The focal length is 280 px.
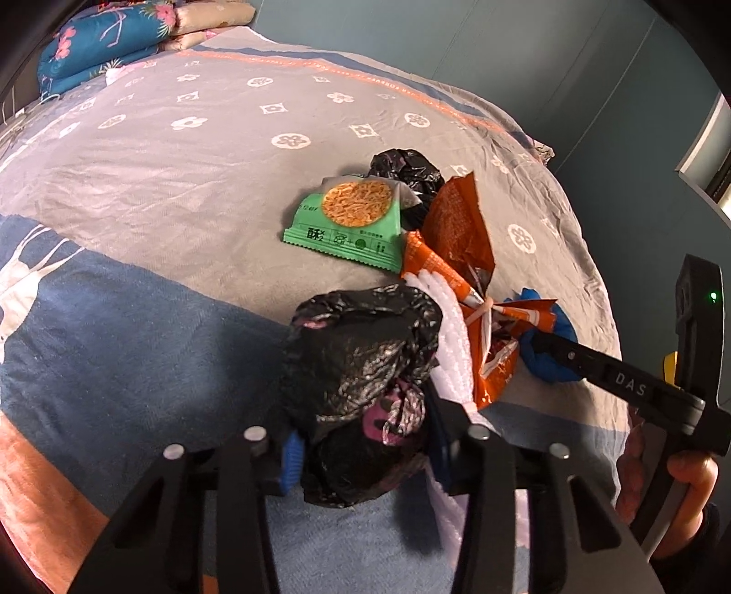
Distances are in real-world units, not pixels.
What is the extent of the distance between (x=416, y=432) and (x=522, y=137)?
78.2 centimetres

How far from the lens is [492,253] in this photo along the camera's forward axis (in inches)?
5.81

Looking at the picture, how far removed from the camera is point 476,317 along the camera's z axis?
15.7 centimetres

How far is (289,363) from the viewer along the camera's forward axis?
8.8 cm

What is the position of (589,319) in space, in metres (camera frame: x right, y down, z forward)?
(0.259, 0.010, 0.251)

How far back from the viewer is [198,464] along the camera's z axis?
0.215 feet

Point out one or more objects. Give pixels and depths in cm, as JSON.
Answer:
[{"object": "green snack packet", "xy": [347, 224], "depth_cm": 17.1}, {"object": "crumpled black plastic bag", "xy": [361, 366], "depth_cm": 8.4}]

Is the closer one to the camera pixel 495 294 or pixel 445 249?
pixel 445 249

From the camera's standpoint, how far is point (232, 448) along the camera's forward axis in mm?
68

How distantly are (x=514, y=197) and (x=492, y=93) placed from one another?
1284 millimetres

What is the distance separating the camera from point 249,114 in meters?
0.279

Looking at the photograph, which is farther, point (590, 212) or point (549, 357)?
point (590, 212)

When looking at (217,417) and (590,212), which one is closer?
(217,417)

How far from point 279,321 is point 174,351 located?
0.192 ft

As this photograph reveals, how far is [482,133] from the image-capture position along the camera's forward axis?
0.478 metres

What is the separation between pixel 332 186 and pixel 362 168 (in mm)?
100

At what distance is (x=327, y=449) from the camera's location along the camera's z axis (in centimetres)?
8.5

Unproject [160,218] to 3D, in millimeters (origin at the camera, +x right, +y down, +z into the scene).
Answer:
(-151, -68, 157)
